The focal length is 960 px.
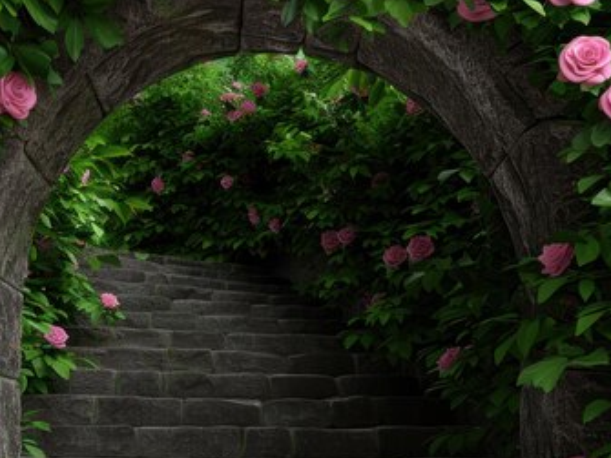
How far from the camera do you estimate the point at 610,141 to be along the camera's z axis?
2.38 meters

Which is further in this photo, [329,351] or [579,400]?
[329,351]

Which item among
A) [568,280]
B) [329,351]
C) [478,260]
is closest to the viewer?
[568,280]

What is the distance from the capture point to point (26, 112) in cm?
230

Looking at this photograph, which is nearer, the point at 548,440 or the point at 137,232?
the point at 548,440

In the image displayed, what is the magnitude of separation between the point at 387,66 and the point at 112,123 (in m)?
5.85

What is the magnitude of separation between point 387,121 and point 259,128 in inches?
94.7

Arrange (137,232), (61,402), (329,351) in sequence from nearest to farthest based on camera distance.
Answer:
(61,402) → (329,351) → (137,232)

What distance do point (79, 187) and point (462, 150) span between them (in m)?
1.62

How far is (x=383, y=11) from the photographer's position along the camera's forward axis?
254 centimetres

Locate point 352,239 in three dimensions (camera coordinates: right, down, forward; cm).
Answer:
(25, 6, 516)

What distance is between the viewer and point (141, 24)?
2.53m

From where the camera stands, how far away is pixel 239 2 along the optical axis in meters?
2.66

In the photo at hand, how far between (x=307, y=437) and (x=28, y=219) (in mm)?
1860

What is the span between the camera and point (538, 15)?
2.46 metres

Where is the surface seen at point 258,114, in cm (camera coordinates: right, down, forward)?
(-35, -84, 714)

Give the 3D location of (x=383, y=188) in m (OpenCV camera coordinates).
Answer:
(0.39, -0.20, 4.82)

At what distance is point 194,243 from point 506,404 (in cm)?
505

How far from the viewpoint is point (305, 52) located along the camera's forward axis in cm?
295

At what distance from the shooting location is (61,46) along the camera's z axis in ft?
8.14

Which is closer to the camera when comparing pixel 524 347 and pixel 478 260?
pixel 524 347

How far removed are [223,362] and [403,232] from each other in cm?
124

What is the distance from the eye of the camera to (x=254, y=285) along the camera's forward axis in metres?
6.90
